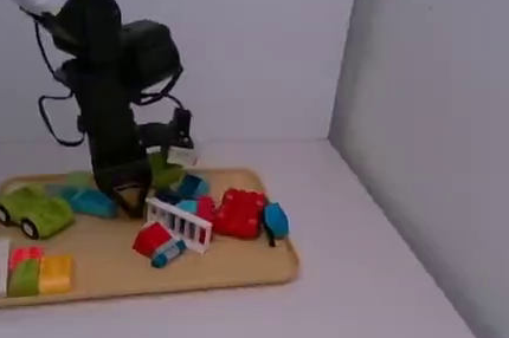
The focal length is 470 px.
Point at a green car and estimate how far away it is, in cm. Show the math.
Location: (43, 216)
Endpoints: (2, 195), (65, 227)
Apparent size = sqrt((65 - 2)^2 + (227 - 195)^2) = 71 px
Physical size: about 9.3 cm
Depth = focal length * physical size / apparent size = 470 * 9.3 / 71 = 61.6 cm
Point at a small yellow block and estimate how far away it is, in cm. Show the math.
Location: (56, 273)
Endpoints: (39, 274), (71, 274)
Apparent size = 71 - 39 = 32 px
Physical size: about 3.3 cm
Depth = focal length * physical size / apparent size = 470 * 3.3 / 32 = 48.5 cm
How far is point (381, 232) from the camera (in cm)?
66.1
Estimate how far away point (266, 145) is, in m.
0.862
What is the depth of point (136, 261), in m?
0.559
